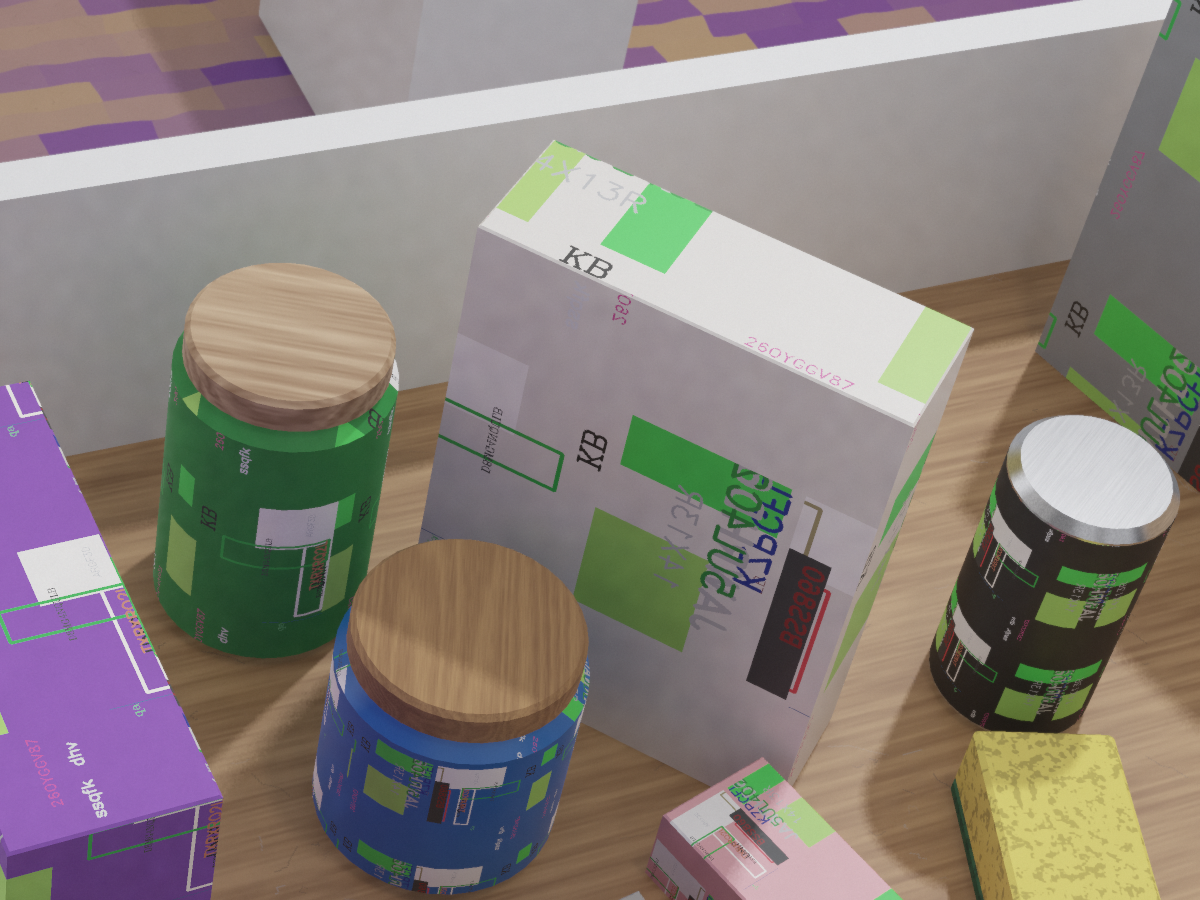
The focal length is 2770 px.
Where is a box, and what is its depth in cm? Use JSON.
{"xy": [687, 452], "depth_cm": 94.5}
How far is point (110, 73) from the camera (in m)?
2.41
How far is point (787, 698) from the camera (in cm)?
99.7
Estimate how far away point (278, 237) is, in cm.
107.0
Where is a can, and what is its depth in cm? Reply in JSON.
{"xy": [1052, 574], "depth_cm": 102.0}
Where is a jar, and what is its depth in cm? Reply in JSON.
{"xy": [450, 716], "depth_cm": 92.0}
